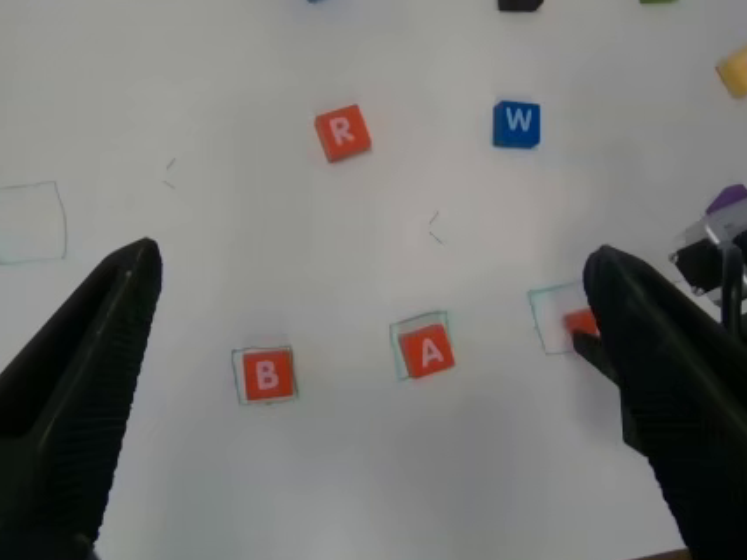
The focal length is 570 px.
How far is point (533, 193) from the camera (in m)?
0.418
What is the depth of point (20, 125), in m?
0.361
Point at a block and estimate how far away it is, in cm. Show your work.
Pixel: (341, 125)
Endpoints: (336, 111), (350, 155)
Size in pixels = sqrt((350 - 336)**2 + (155 - 111)**2) = 46 px
Actual size ~ 3.0 cm
Depth = focal length * actual size / size in pixels = 570 * 3.0 / 46 = 37.2 cm
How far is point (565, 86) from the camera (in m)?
0.427
